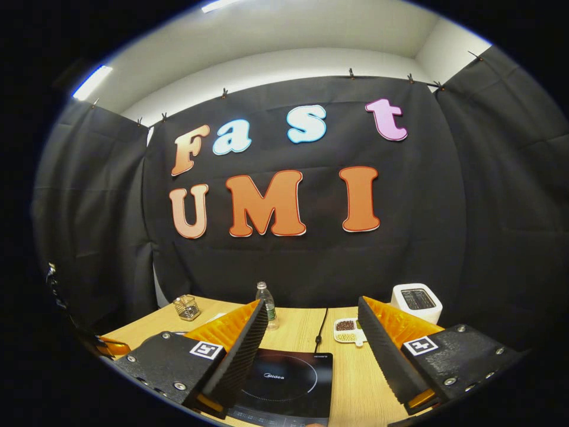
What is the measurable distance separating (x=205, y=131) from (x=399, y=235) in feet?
3.71

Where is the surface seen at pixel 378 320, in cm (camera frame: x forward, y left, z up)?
(9.2, -5.8, -7.9)

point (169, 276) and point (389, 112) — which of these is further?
point (169, 276)

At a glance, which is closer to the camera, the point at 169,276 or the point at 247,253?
the point at 247,253

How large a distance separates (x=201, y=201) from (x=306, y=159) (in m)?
0.55

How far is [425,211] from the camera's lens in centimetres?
63.8

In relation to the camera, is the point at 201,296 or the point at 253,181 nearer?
the point at 253,181

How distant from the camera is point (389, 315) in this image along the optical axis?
97 mm

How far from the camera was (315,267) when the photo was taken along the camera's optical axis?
30.08 inches

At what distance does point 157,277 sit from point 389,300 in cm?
126.8

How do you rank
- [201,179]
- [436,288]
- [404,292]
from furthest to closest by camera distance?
[201,179]
[436,288]
[404,292]

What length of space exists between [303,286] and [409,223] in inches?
21.84

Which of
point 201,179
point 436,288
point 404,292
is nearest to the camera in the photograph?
point 404,292

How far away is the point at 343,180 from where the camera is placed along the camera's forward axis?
73.4cm

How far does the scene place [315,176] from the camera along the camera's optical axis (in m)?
0.76

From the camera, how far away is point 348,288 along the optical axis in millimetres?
728

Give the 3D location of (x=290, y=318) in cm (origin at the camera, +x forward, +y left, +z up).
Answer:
(65.4, -0.9, -47.7)

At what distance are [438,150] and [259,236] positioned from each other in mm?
951

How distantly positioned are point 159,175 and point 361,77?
1305 millimetres

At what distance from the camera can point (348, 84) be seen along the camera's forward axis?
711 mm

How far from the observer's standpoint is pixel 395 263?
0.68 meters

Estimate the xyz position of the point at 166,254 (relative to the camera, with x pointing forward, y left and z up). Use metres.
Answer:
(0.958, 0.728, -0.272)

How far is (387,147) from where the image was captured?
0.68m
